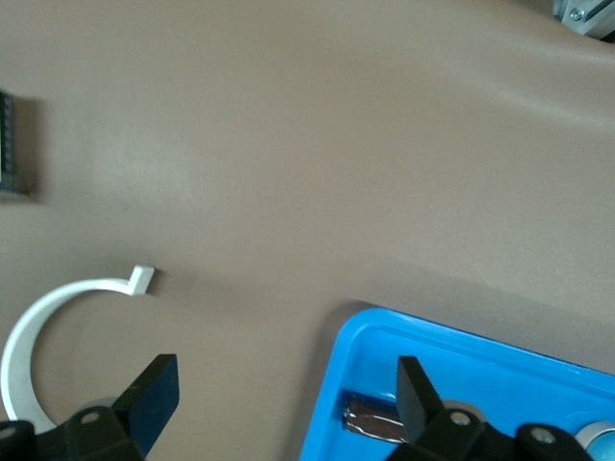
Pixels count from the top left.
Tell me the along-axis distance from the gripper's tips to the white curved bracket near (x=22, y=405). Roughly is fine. 0.15m
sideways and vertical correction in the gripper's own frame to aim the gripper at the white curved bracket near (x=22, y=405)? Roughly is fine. left 0.24m, down 0.10m
